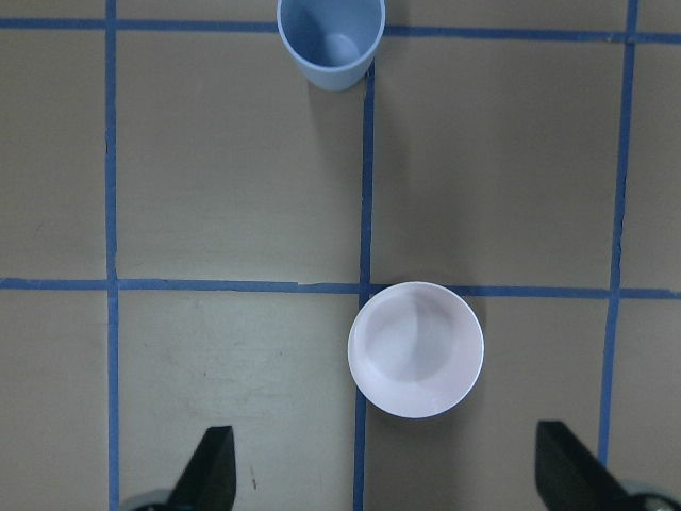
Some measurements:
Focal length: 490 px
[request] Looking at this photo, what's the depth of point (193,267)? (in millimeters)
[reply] 472 mm
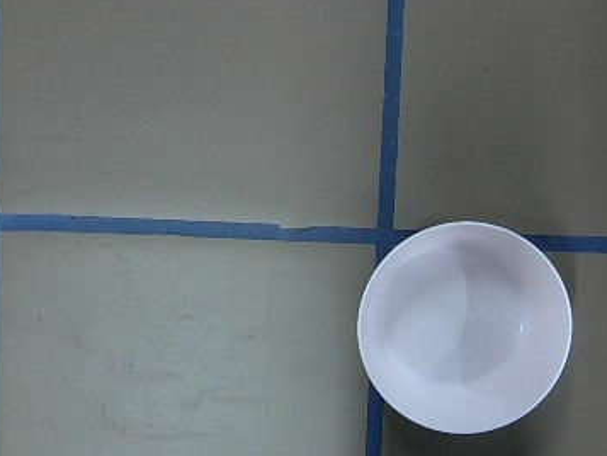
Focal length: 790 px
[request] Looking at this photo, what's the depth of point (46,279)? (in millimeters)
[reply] 489 mm
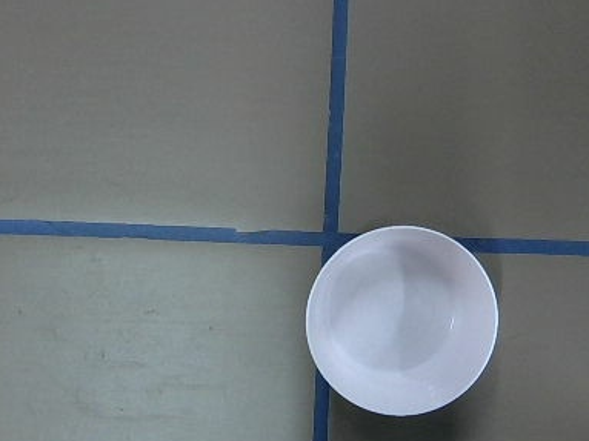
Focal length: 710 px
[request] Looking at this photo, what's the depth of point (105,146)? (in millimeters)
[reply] 480 mm
